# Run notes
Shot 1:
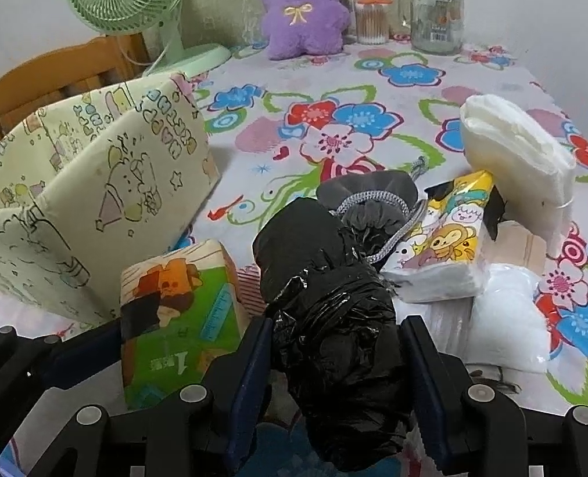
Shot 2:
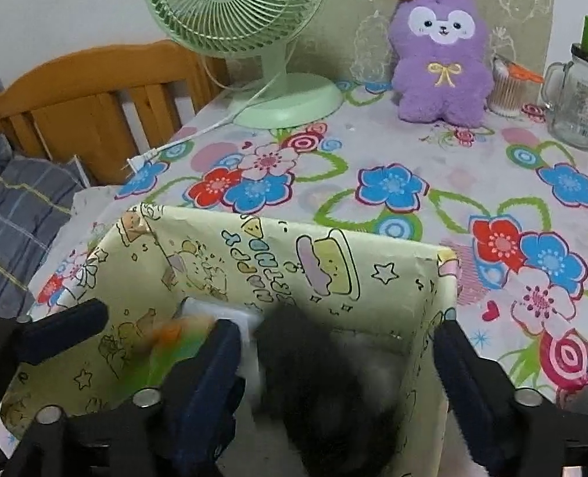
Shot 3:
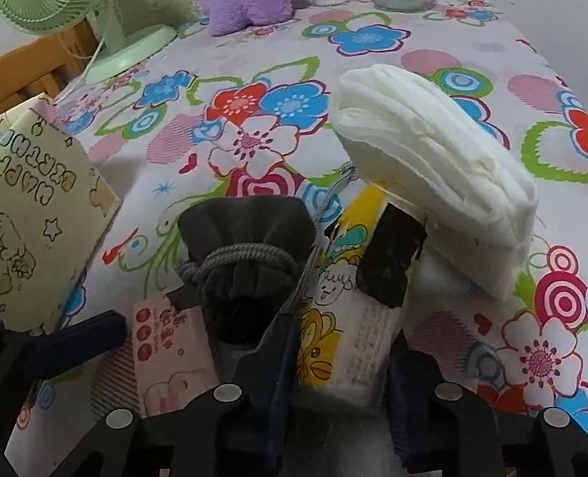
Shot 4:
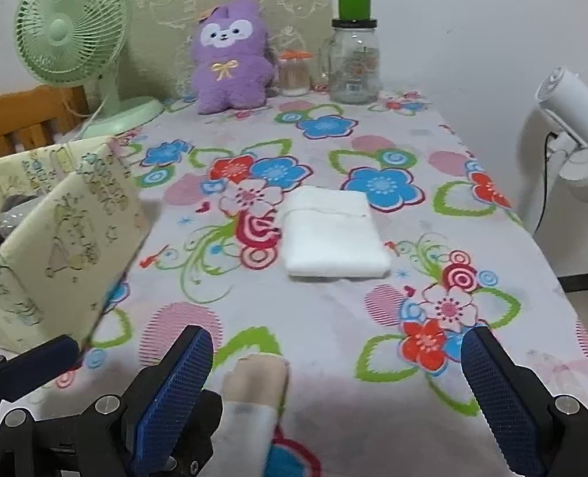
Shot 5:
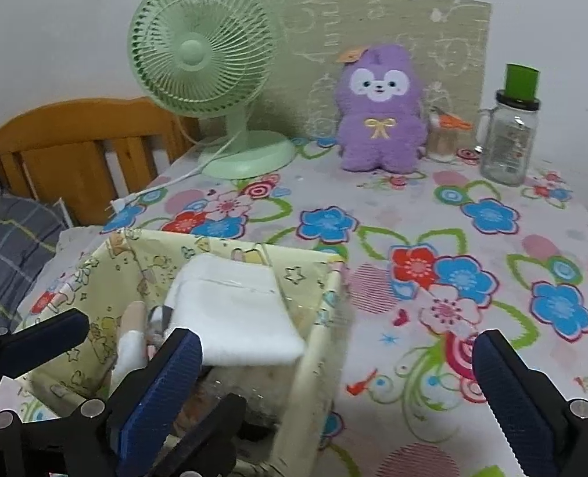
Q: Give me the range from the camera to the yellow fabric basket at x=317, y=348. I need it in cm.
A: Along the camera's viewing axis, the yellow fabric basket at x=317, y=348 is 18.1 cm out.
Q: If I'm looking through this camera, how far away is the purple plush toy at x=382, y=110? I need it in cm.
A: The camera is separated from the purple plush toy at x=382, y=110 by 50.5 cm.
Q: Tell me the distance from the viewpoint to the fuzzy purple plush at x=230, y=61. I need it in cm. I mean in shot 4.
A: The estimated depth of the fuzzy purple plush at x=230, y=61 from the camera is 53.1 cm.
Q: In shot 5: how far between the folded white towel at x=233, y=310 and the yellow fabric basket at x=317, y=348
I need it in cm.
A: Measured in 3D, the distance from the folded white towel at x=233, y=310 to the yellow fabric basket at x=317, y=348 is 5.0 cm.
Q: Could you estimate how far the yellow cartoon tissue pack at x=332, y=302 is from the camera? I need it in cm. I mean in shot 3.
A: The camera sees the yellow cartoon tissue pack at x=332, y=302 at a depth of 10.0 cm.
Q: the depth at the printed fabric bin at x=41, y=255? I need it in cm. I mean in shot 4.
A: The camera sees the printed fabric bin at x=41, y=255 at a depth of 17.6 cm.
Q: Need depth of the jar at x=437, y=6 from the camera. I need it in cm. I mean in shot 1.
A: Along the camera's viewing axis, the jar at x=437, y=6 is 40.2 cm out.
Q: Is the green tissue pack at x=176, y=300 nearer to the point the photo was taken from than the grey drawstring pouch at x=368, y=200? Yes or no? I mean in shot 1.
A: Yes
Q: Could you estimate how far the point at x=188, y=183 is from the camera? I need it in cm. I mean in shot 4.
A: The point at x=188, y=183 lies at roughly 38.0 cm from the camera.
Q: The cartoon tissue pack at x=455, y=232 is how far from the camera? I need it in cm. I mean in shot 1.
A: The cartoon tissue pack at x=455, y=232 appears at a camera distance of 15.4 cm.
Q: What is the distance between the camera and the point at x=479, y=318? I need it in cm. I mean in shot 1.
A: Measured from the camera, the point at x=479, y=318 is 13.3 cm away.
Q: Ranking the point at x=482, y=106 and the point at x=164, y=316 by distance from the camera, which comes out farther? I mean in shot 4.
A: Of the point at x=482, y=106 and the point at x=164, y=316, the more remote from the camera is the point at x=482, y=106.
